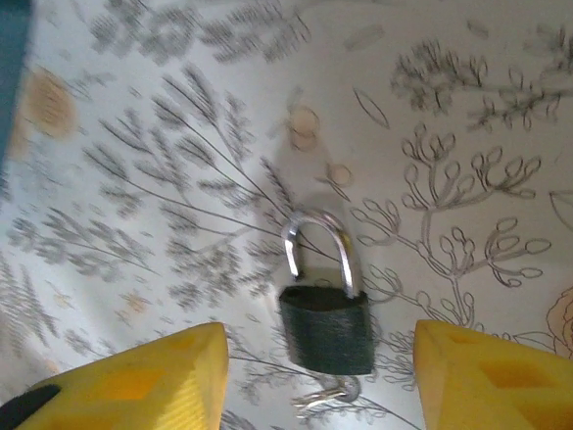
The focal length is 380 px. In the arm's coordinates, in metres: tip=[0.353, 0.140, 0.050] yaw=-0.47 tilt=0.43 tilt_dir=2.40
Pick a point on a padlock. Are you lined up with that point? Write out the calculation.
Padlock: pixel (327, 326)
Spot straight below the gripper: (366, 266)
Offset right in the image ≈ -0.009 m
Offset up in the image ≈ -0.018 m
Image right, in the arm's axes = (cos(yaw), sin(yaw)) = (cos(-0.47), sin(-0.47)) = (0.892, -0.453)
Image up, in the arm's axes = (-sin(yaw), cos(yaw)) = (0.453, 0.892)
Move = offset right * image right + offset up * image up = -0.009 * (0.892, -0.453) + (-0.018) * (0.453, 0.892) = (-0.016, -0.012) m
Goal = tip + move = (0.353, 0.140) + (-0.016, -0.012) = (0.337, 0.128) m
Length of the move = sqrt((-0.016)^2 + (-0.012)^2) = 0.02000 m
Lined up (within 0.02 m)? 0.02000 >= 0.02, so no
